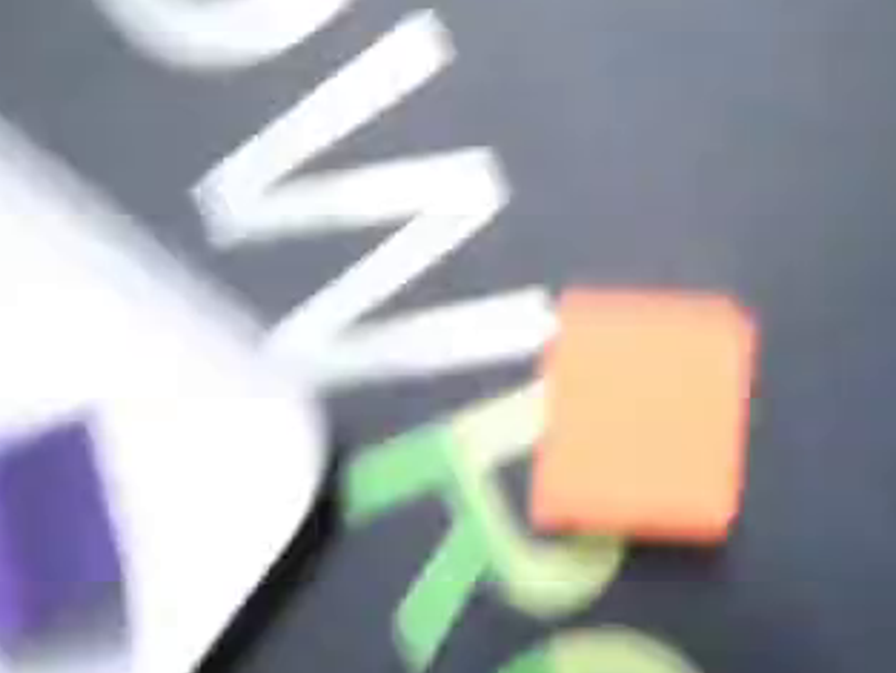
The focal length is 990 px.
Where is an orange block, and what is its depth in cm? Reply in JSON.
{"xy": [648, 370], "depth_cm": 12.9}
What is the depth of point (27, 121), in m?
0.151
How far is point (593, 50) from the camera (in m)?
0.141
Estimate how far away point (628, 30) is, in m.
0.140
